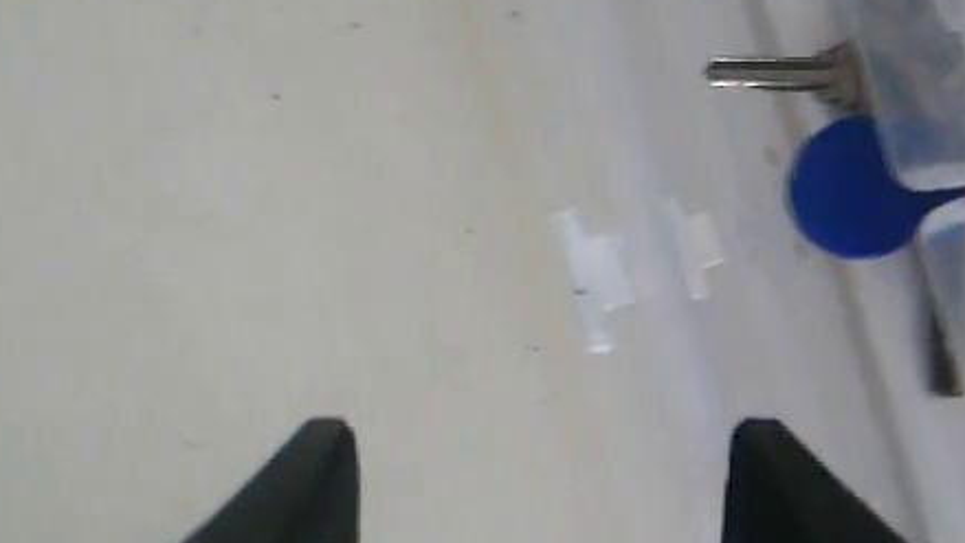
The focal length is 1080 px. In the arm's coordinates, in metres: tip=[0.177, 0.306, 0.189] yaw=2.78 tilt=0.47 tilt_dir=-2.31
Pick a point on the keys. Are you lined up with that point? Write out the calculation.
Keys: pixel (862, 185)
Where the gripper would land: (419, 366)
Gap right in the picture ≈ 0.091 m
Gap up in the picture ≈ 0.047 m
Picture right, in the arm's axes = (cos(yaw), sin(yaw)) = (cos(2.78), sin(2.78)) = (-0.935, 0.354)
Picture up, in the arm's axes = (-sin(yaw), cos(yaw)) = (-0.354, -0.935)
Move = gap right × picture right + gap up × picture up = 0.091 × (-0.935, 0.354) + 0.047 × (-0.354, -0.935) = (-0.102, -0.012) m
Goal = tip + move = (0.177, 0.306) + (-0.102, -0.012) = (0.075, 0.294) m
Distance to move = √((-0.102)² + (-0.012)²) = 0.103 m
Lined up (within 0.02 m)? 0.103 ≥ 0.02, so no
